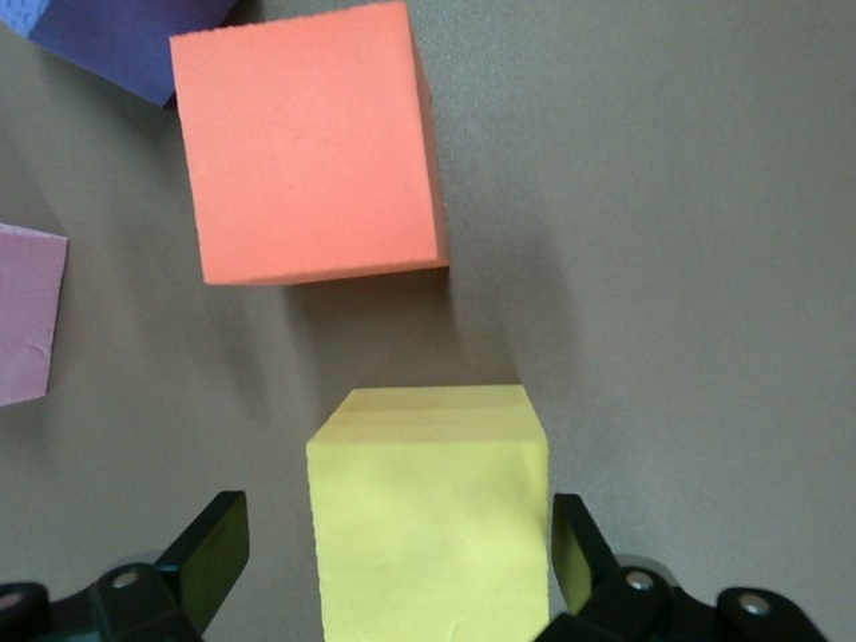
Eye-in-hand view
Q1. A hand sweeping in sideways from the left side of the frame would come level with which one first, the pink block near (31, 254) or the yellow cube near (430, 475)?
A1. the pink block

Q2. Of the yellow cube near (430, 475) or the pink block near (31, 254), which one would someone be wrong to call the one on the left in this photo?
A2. the yellow cube

